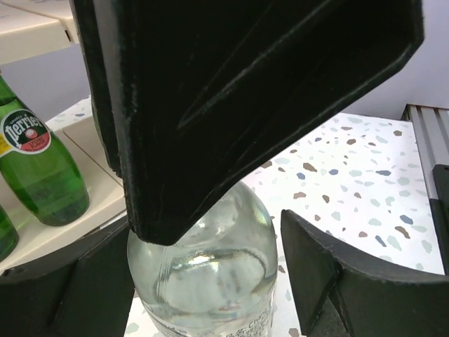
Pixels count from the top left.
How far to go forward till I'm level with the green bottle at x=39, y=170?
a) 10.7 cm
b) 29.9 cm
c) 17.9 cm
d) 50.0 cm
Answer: a
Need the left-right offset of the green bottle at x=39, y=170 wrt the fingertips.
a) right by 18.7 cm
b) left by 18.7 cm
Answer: b
